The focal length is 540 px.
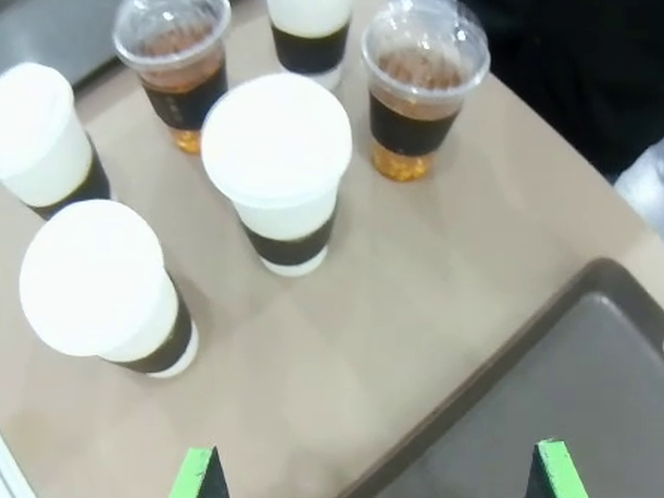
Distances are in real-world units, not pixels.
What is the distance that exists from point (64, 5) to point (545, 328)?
677 millimetres

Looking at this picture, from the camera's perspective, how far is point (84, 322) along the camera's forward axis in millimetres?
269

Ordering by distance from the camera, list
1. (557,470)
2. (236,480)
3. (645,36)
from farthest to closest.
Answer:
(645,36) > (236,480) > (557,470)

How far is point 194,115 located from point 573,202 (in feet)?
1.173

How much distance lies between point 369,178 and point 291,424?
22.8 centimetres

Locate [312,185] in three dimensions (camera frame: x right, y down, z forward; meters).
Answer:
(-0.011, -0.036, 0.303)

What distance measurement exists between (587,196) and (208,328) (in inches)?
14.80

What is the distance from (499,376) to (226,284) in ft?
0.782

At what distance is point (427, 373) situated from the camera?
421 mm

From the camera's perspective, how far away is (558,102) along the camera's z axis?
594 millimetres

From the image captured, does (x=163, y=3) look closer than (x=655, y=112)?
Yes

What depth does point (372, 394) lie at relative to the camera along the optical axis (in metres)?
0.414

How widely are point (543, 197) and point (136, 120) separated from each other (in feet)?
1.345

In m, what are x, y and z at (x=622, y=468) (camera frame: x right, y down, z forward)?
(0.244, 0.183, 0.383)

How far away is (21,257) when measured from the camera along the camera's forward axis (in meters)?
0.462

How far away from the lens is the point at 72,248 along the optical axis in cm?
28.3

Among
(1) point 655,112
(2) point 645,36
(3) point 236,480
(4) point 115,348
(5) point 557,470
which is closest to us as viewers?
(5) point 557,470

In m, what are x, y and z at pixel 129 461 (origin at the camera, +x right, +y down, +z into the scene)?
(-0.167, 0.165, 0.391)

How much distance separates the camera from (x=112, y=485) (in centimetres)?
38.3

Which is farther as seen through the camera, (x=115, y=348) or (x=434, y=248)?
(x=434, y=248)

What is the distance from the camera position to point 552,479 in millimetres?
104

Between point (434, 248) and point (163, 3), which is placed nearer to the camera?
point (163, 3)

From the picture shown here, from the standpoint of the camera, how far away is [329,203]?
0.357 m
